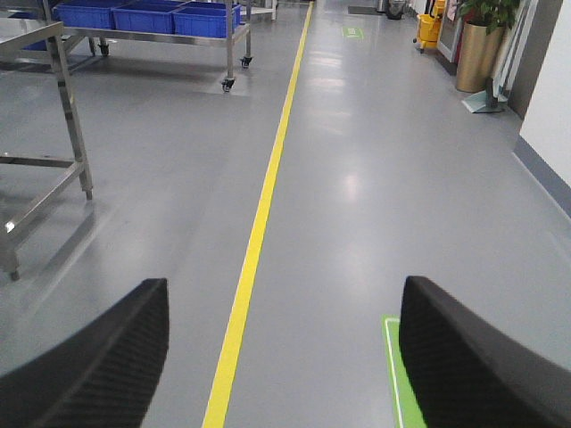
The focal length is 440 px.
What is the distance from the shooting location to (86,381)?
0.072 meters

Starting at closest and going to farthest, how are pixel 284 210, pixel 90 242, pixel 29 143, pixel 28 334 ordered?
1. pixel 28 334
2. pixel 90 242
3. pixel 284 210
4. pixel 29 143

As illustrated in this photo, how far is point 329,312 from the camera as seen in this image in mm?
1537

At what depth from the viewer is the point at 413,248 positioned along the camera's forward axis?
1.884 meters

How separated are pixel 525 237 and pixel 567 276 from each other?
0.861 ft

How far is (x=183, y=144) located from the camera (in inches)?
105.06

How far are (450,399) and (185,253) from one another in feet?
5.731

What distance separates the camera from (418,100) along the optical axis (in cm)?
359.8

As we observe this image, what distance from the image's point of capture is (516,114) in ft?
11.190

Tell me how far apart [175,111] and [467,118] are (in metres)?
2.123

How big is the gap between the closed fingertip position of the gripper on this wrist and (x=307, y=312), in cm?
145.9

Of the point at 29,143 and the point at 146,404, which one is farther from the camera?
the point at 29,143

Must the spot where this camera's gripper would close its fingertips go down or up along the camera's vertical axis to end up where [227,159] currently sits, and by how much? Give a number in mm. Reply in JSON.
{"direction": "up", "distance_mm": 263}

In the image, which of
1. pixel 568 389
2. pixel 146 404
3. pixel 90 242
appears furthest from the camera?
pixel 90 242

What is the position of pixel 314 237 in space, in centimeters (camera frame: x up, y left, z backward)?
(-16.4, -12.7, -191.1)

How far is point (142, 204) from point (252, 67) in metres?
2.511

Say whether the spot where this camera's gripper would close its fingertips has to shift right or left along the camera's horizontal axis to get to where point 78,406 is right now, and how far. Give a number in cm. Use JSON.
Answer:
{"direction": "left", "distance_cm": 3.2}

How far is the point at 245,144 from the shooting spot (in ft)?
8.901

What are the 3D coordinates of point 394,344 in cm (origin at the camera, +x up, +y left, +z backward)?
(-46.9, -35.4, -143.5)

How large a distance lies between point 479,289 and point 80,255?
60.61 inches

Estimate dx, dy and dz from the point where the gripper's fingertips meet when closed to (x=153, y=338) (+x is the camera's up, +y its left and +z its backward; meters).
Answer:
(-0.003, 0.032, 0.014)

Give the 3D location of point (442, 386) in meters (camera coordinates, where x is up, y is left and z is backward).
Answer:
(-0.040, -0.034, -0.096)

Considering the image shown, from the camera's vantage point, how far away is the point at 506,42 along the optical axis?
354.9 centimetres

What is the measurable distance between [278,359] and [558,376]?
1.367 meters

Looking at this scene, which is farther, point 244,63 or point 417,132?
point 244,63

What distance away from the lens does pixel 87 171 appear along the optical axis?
204.9cm

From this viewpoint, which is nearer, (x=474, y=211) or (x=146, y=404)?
(x=146, y=404)
